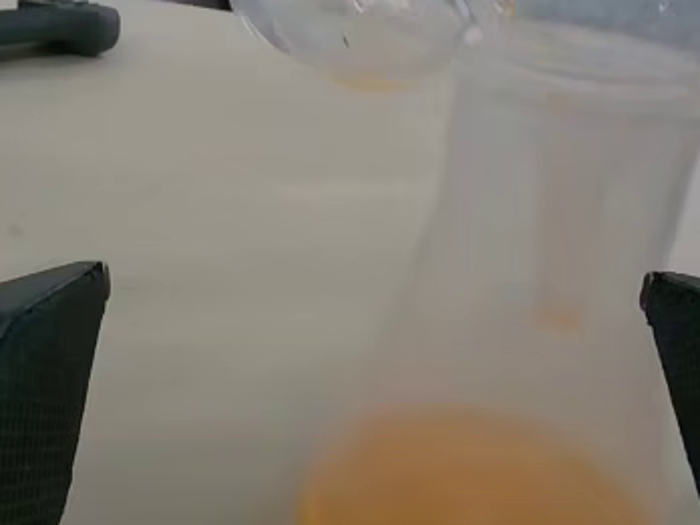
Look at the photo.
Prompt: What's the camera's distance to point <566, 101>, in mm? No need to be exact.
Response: 124

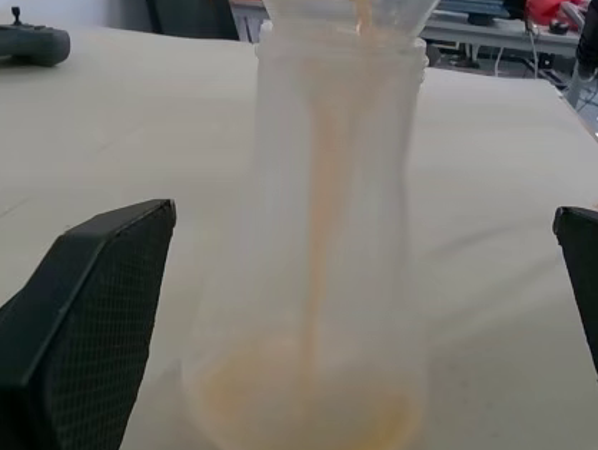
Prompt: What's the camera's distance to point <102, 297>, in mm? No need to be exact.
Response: 71

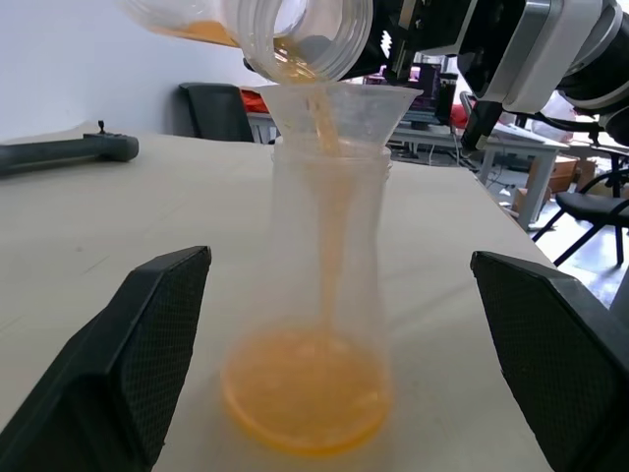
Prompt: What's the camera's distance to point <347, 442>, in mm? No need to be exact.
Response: 175

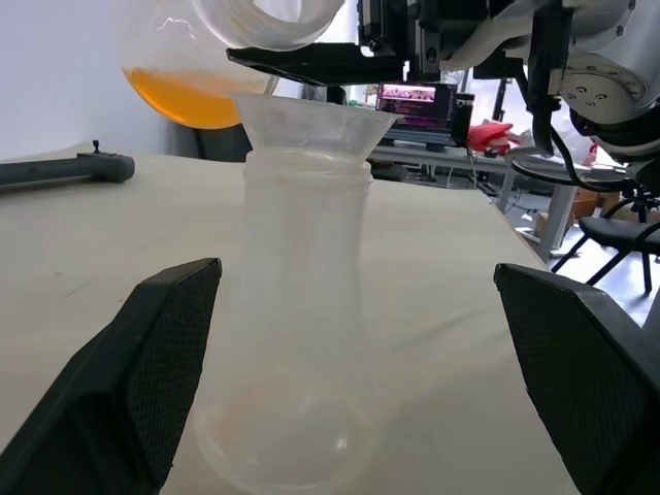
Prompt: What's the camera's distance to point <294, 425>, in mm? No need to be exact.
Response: 197

